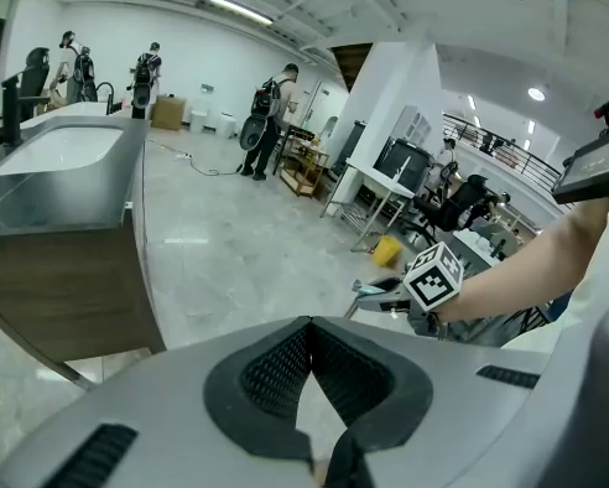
Is the spot at pixel (390, 93) farther from the camera than the spot at pixel (170, 229), or is it the other way around? Answer: the spot at pixel (390, 93)
Is the spot at pixel (192, 112) farther from the camera than the spot at pixel (305, 209), or is it the other way around? Answer: the spot at pixel (192, 112)
Is the spot at pixel (145, 161) farther from the camera than the spot at pixel (311, 302), or is it the other way around? Answer: the spot at pixel (145, 161)
What distance separates the spot at pixel (374, 128) from the camera, in metres? Answer: approximately 1.86m
Any idea how far the spot at pixel (390, 93) is from the spot at pixel (145, 161), in metres? Answer: approximately 2.96m
Tell me the distance between the spot at pixel (305, 209) and the spot at pixel (192, 112). (in metres) Answer: approximately 3.42m
